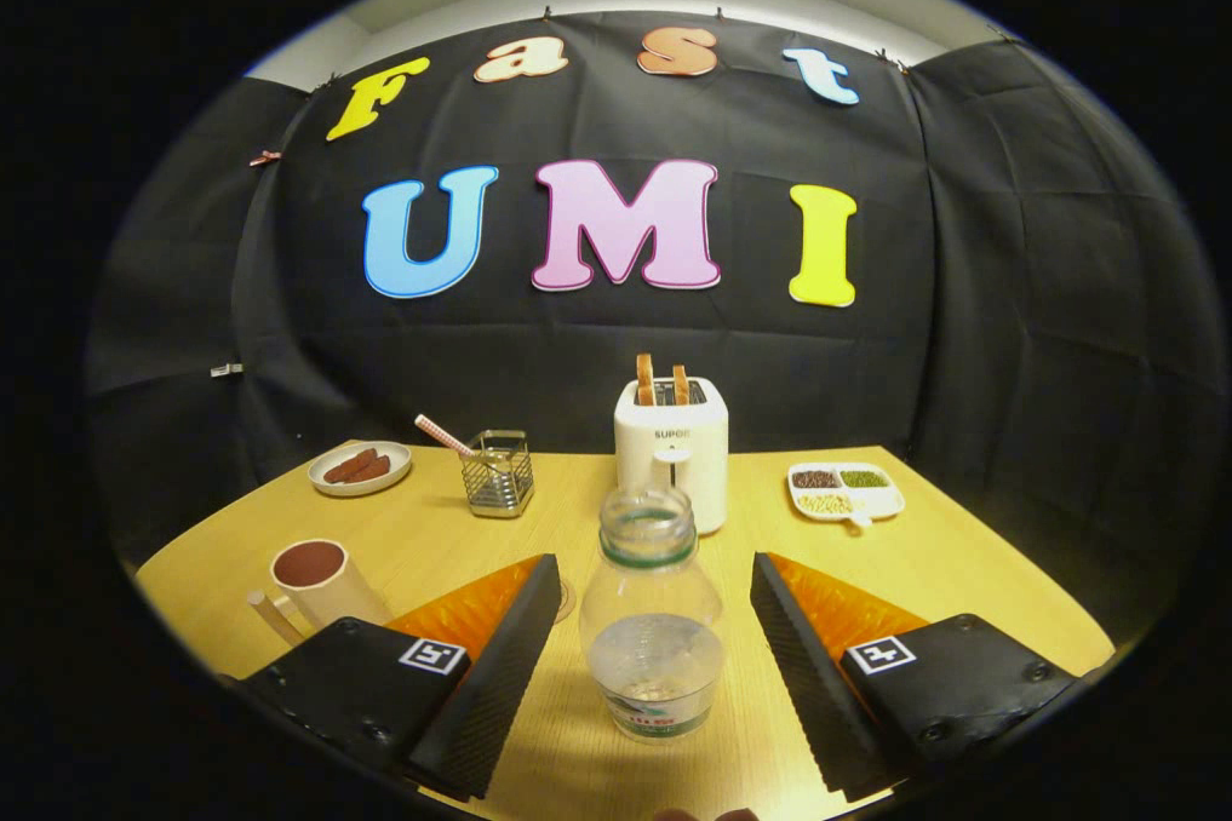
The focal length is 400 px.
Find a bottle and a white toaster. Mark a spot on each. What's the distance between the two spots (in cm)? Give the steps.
Bottle: at (651, 607), depth ≈ 12.6 cm
White toaster: at (672, 437), depth ≈ 39.1 cm
Difference in the image plane ≈ 4.6 cm
Depth difference = 39.1 - 12.6 = 26.5 cm
Distance = sqrt(difference in the image plane^2 + depth difference^2) = sqrt(4.6^2 + 26.5^2) = 26.9 cm
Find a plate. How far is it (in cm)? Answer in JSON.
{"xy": [388, 449], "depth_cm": 60.5}
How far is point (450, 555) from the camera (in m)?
0.359
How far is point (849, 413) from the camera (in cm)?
77.9
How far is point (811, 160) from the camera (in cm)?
63.8
